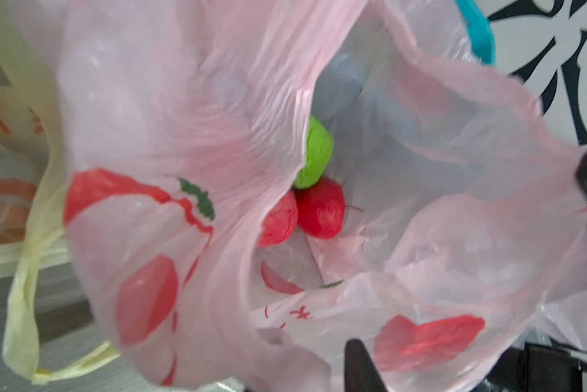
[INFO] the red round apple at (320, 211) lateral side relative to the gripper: right
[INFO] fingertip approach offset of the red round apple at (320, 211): 16.3 centimetres
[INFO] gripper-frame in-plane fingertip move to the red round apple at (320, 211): 1.2 centimetres to the right, 4.2 centimetres down
